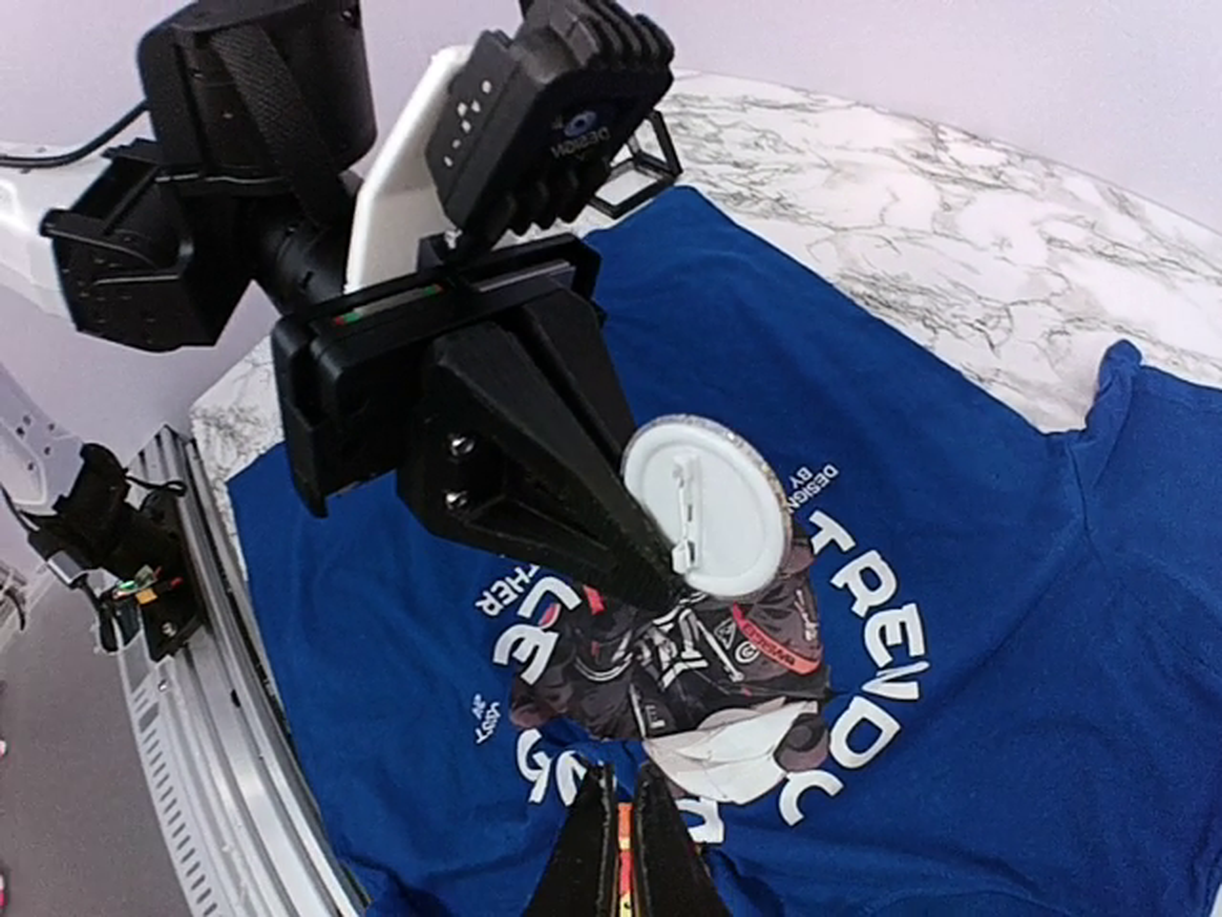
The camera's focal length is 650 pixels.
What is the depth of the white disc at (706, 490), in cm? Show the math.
Real size ≈ 4.1 cm
Edge pixels: (663, 417), (763, 587)
Apparent size = sqrt((763 - 663)^2 + (587 - 417)^2) = 197 px
Distance = focal length * real size / apparent size = 650 * 4.1 / 197 = 13.5 cm
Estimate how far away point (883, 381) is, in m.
0.36
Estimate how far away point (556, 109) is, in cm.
10.4
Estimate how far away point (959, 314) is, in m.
0.38
